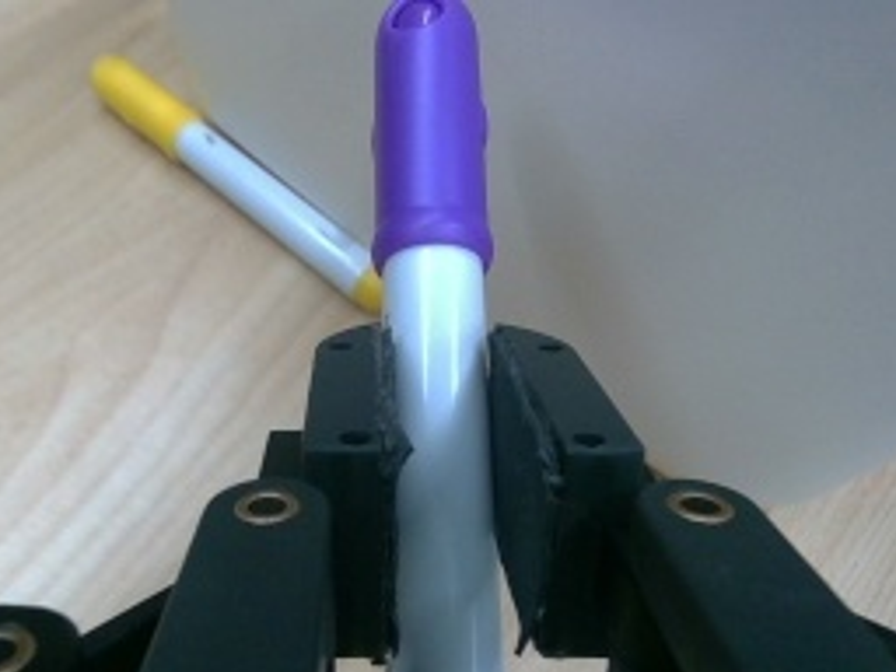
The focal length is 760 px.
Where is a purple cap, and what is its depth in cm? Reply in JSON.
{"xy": [432, 131], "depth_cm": 12.0}
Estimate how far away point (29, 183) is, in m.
0.251
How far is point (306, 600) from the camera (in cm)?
6.5
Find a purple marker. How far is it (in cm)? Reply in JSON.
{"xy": [432, 250], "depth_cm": 11.6}
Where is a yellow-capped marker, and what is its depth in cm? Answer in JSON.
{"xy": [159, 113], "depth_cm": 24.9}
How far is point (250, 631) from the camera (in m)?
0.061
